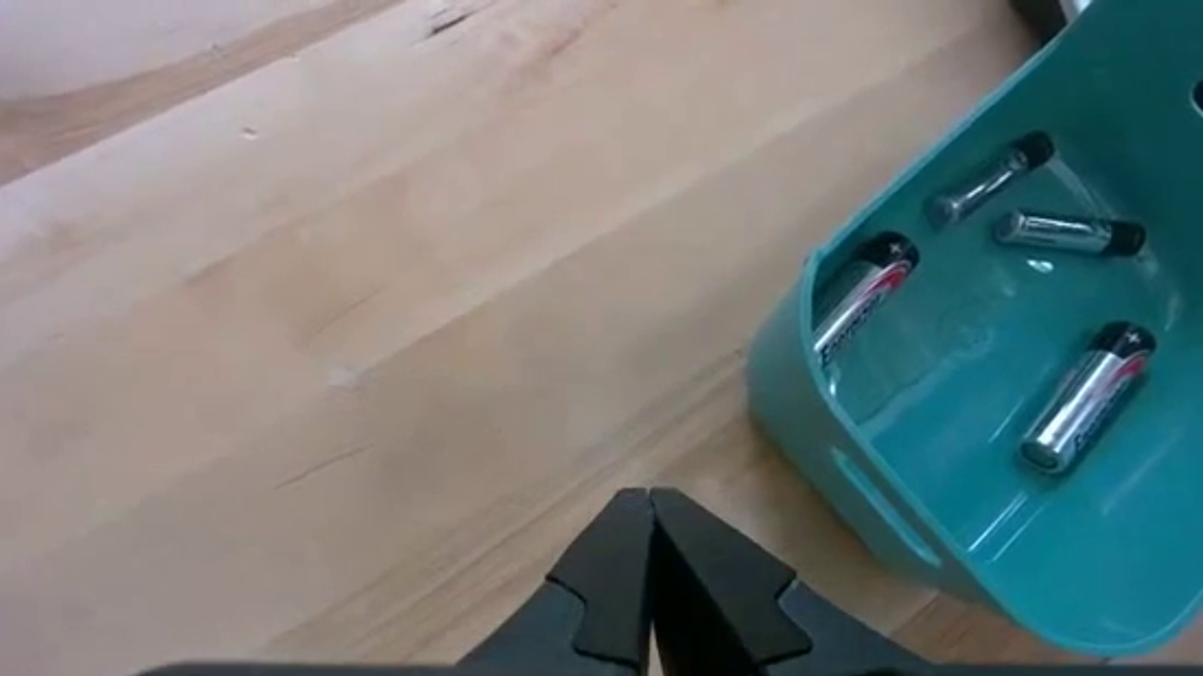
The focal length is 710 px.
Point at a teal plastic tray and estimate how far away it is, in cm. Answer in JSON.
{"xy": [1099, 550], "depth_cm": 17.4}
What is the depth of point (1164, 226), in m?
0.213
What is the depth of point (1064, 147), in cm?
22.0
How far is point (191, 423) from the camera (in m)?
0.178
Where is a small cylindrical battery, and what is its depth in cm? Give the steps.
Pixel: (1094, 386)
Opposite edges: (1036, 468), (1139, 326)
Size in pixels = sqrt((1139 - 1036)^2 + (468 - 326)^2) = 175 px
Physical size ≈ 5.3 cm
Distance = focal length * physical size / size in pixels = 710 * 5.3 / 175 = 21.5 cm
